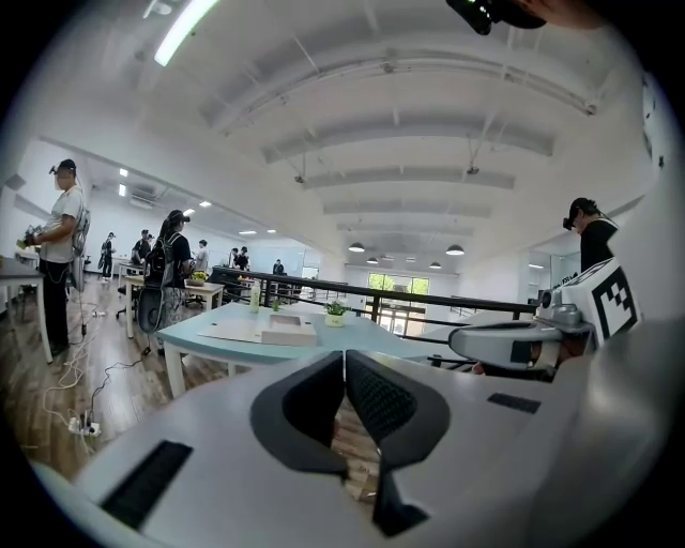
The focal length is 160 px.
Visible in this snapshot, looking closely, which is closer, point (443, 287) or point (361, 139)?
point (361, 139)

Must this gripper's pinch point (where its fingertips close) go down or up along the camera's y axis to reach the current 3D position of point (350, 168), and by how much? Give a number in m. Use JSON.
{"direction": "up", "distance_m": 2.688}

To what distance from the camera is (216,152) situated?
2.086 meters

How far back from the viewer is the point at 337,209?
222.49 inches

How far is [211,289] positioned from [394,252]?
6455 mm

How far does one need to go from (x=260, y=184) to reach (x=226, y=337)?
378.6 centimetres

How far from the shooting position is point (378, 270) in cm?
668.1

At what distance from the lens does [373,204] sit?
5264 mm

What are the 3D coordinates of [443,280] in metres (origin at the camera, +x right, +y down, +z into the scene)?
(4.421, 0.275, 6.499)

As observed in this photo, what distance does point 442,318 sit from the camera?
6.620m

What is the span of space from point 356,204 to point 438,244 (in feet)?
12.607

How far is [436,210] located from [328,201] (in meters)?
3.657

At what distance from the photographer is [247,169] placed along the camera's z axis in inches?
110.69

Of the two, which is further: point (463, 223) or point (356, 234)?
point (356, 234)

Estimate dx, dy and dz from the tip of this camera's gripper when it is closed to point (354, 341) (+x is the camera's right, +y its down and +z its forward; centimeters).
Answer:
(5.1, 29.9, 70.0)

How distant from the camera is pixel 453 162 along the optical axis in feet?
8.894

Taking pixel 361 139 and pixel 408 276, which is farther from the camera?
pixel 408 276

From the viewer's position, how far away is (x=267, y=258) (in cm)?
576.8

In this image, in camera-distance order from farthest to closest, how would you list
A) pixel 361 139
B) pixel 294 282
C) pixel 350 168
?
pixel 350 168 > pixel 361 139 > pixel 294 282

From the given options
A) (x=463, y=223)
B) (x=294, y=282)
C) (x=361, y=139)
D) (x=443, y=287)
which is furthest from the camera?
(x=443, y=287)

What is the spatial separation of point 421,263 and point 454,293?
2.057m

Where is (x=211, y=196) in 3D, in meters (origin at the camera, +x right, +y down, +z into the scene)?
(-2.333, -1.388, 2.230)

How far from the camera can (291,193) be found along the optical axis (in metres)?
4.220

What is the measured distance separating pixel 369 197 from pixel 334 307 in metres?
4.777

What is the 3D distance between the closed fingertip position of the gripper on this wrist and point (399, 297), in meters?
1.465

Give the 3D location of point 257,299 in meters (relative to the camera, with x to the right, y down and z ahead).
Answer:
(-0.606, 0.172, 1.056)

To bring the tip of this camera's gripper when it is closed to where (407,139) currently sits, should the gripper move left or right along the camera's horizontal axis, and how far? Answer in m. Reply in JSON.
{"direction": "right", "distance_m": 1.207}
